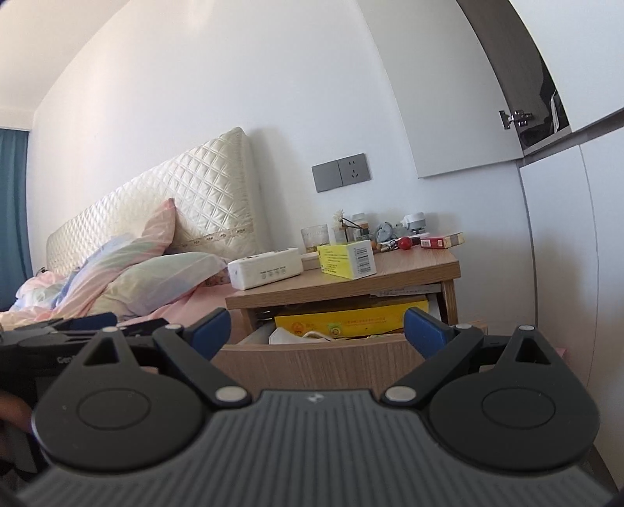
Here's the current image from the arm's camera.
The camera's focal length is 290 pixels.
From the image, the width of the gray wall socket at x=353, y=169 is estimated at 88 mm.
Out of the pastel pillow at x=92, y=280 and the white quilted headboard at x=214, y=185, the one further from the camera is the white quilted headboard.
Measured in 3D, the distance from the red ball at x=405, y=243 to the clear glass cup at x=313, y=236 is 283 mm.
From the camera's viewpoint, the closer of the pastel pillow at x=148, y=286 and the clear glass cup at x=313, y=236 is the pastel pillow.
